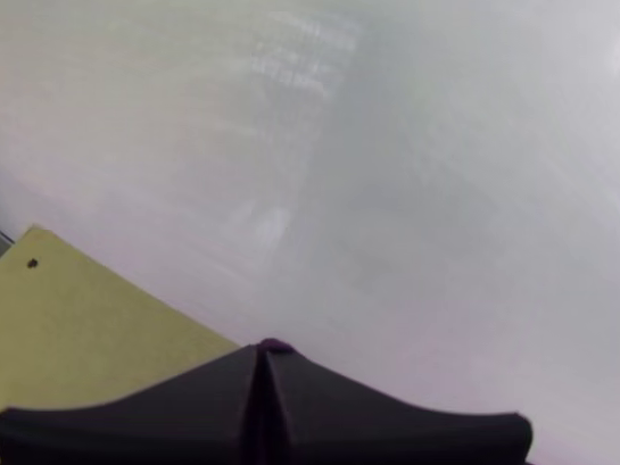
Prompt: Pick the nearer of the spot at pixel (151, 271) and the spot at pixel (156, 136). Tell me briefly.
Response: The spot at pixel (156, 136), by the look of it.

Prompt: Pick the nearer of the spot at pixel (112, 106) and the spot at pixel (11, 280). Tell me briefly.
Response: The spot at pixel (11, 280), by the look of it.

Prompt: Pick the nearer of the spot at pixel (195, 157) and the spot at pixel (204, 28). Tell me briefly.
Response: The spot at pixel (204, 28), by the look of it.

